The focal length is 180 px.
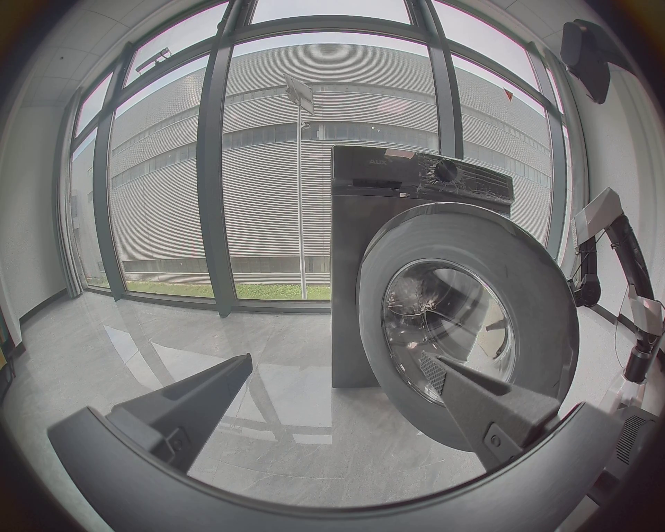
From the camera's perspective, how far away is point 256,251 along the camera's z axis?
112.5cm

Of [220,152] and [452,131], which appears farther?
[220,152]

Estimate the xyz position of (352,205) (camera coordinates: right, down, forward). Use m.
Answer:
(0.048, -0.144, 0.413)

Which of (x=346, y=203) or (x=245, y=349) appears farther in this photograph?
(x=245, y=349)

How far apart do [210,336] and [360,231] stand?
41.11 inches

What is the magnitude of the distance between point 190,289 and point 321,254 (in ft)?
3.645

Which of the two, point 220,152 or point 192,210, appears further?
point 192,210

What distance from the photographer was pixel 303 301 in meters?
1.237

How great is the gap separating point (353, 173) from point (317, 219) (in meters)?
0.698

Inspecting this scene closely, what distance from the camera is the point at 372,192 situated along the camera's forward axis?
15.86 inches

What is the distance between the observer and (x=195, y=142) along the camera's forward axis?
0.884 metres

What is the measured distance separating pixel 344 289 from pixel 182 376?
0.868 metres

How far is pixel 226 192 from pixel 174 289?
38.19 inches

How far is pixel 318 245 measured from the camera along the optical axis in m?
1.113

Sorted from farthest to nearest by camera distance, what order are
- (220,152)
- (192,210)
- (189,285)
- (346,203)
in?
1. (189,285)
2. (192,210)
3. (220,152)
4. (346,203)

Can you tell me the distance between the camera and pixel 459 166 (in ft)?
1.237

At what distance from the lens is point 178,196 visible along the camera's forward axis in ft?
3.266

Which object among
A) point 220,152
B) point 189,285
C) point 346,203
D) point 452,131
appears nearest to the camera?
point 346,203

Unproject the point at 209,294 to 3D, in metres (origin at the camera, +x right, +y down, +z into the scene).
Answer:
(-0.959, 0.223, 1.233)

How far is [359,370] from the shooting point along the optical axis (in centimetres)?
58.7

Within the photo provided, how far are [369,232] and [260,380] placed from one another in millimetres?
735

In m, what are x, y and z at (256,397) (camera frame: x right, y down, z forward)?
(-0.296, 0.520, 0.581)

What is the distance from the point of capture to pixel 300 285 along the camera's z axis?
47.15 inches
